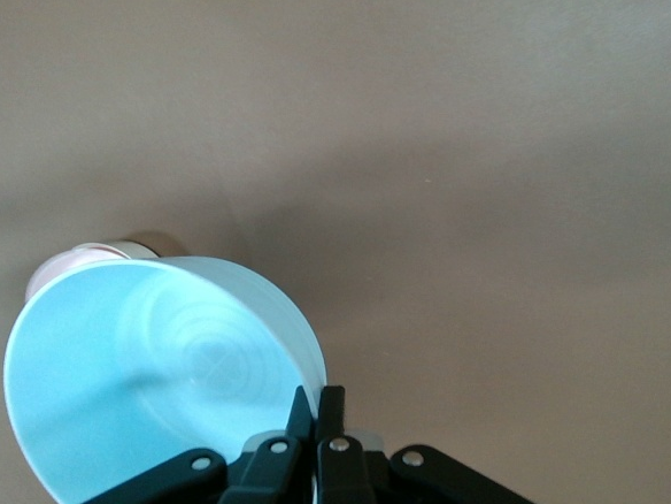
For this image, determine the depth of the point at (x=599, y=23). Use cm. Return JSON.

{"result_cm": 30.4}

Which of the point at (x=241, y=474) or the point at (x=473, y=223) is the shorter distance from the camera? Return JSON.

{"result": "point at (x=241, y=474)"}

In this image, is the point at (x=446, y=292) over 20 centimetres away from the camera? Return JSON.

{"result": true}

Let me check the distance from the point at (x=446, y=292) to the point at (x=241, y=474). Use cm. Return JSON.

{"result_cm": 30.7}

Please report the distance between the lens and the point at (x=410, y=364). Use cm. Return JSON.

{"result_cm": 42.4}

Camera-to-point at (x=86, y=234) range? Use cm. Return JSON.

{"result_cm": 47.7}

If I'm looking through this camera, how far away is the point at (x=645, y=395)? Use cm. Return JSON.

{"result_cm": 37.3}

